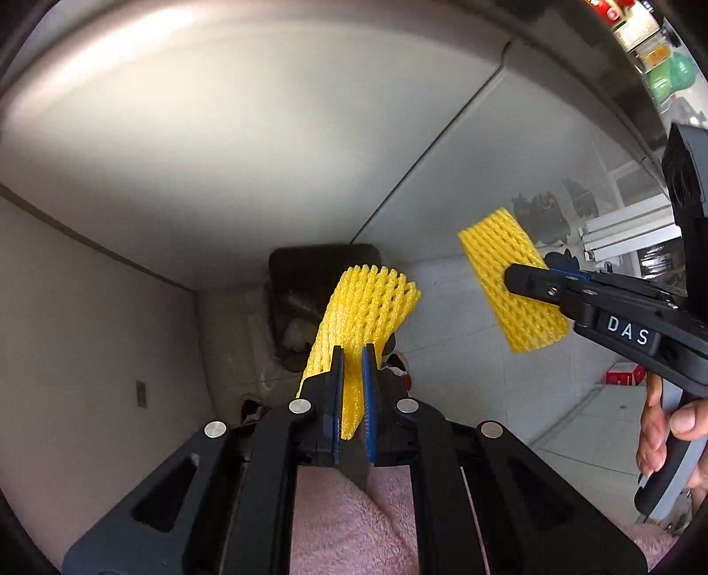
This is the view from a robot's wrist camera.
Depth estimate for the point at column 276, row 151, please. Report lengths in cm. 17.9 cm
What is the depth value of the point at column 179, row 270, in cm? 42.2 cm
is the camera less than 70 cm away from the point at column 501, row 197 Yes
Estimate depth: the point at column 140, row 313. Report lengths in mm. 331 mm
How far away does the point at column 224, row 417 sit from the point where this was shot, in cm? 64.3 cm
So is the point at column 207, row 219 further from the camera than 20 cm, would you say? Yes
